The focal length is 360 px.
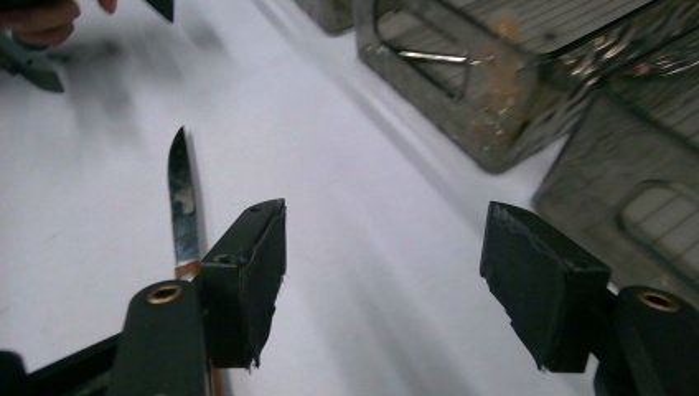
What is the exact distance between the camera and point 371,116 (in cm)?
23.6

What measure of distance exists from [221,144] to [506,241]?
0.197 meters

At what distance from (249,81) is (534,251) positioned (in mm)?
248

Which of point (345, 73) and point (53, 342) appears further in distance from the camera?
point (345, 73)

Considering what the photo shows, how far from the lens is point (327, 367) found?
0.152 metres

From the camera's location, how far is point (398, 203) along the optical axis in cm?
19.6

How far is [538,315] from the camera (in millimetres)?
75

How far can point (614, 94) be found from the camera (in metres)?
0.121

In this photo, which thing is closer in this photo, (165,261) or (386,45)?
(165,261)

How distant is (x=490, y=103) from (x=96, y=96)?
0.292 m

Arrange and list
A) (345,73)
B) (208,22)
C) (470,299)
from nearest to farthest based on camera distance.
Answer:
(470,299) < (345,73) < (208,22)

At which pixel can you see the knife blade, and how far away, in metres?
(183, 198), 0.208 metres

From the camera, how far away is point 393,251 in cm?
18.0

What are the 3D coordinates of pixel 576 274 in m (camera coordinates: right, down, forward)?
(0.041, 0.014, 0.065)

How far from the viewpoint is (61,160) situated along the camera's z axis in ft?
0.798

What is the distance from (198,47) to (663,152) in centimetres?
32.3

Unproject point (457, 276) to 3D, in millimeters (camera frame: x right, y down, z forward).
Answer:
(51, 37, 169)

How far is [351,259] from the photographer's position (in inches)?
7.06
